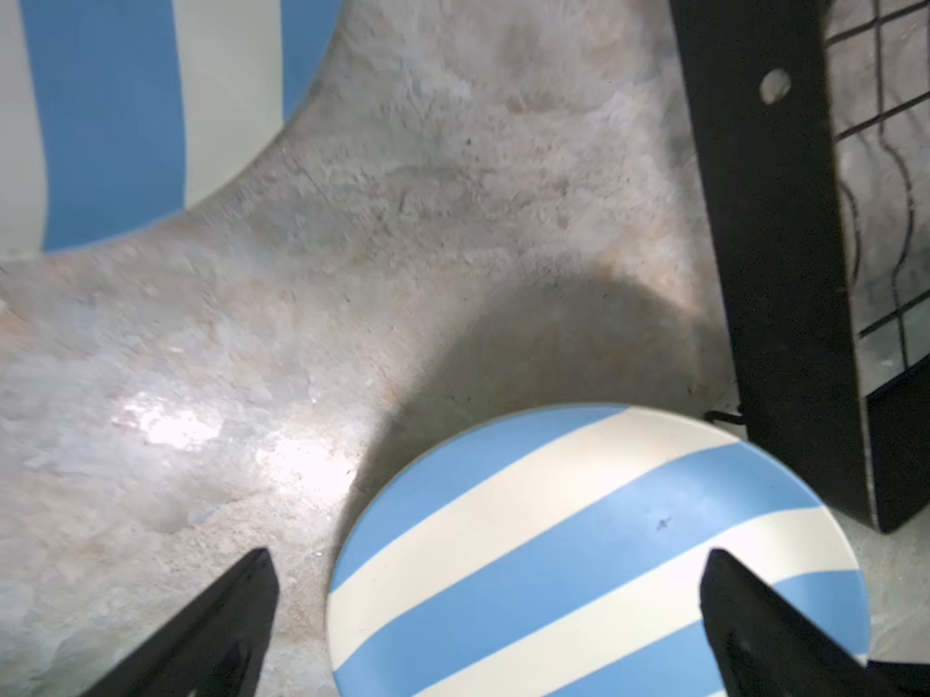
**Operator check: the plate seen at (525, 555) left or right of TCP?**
right

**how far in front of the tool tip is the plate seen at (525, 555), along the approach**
4.6 centimetres

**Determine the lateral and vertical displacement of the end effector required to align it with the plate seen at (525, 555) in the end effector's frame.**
right: 1.4 centimetres and down: 6.2 centimetres

